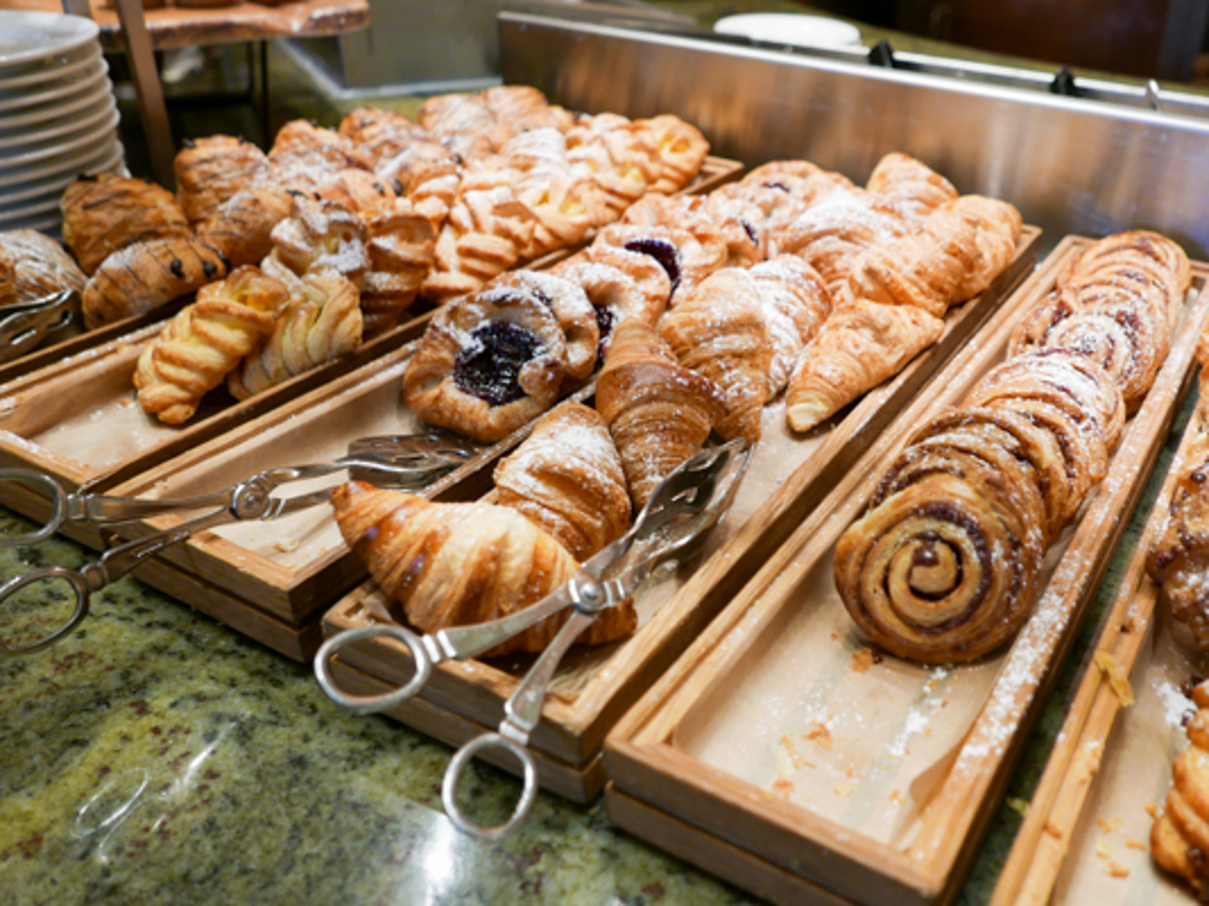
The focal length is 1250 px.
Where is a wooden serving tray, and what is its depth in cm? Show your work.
Location: (863, 721)
Endpoints: (727, 877), (1203, 272)
Apparent span = √((1203 − 727)² + (877 − 272)²) = 770 px
Real span ≈ 33.8 cm
Depth = focal length × real span / apparent span = 1250 × 33.8 / 770 = 54.9 cm
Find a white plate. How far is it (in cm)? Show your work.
Location: (791, 30)
Endpoints: (716, 21), (861, 39)
Apparent span = √((861 − 716)² + (39 − 21)²) = 146 px
Real span ≈ 17.4 cm
Depth = focal length × real span / apparent span = 1250 × 17.4 / 146 = 149.0 cm
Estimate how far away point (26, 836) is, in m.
0.524
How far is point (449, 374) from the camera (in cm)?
75.5
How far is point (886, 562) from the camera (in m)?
0.595
